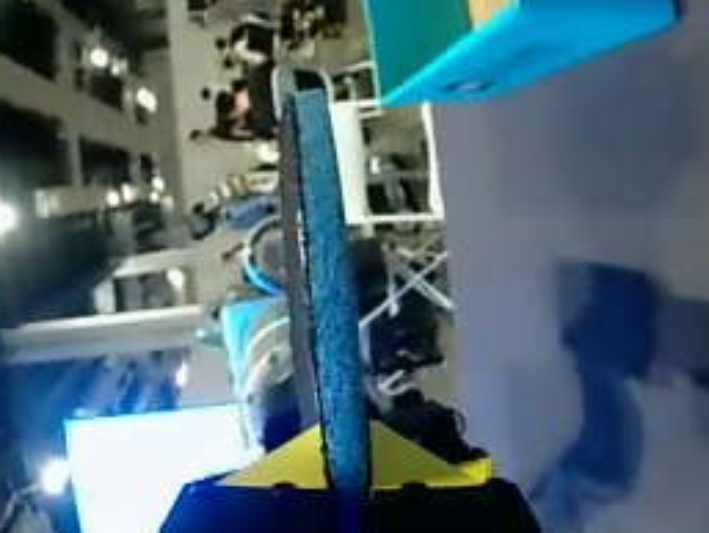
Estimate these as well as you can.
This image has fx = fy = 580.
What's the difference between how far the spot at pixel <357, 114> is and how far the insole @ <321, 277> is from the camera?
190 centimeters.
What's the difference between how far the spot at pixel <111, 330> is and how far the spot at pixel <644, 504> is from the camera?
490 centimeters.
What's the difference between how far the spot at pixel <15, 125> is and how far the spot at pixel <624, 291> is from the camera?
523 centimeters.
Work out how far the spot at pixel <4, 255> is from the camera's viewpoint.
552 centimeters.
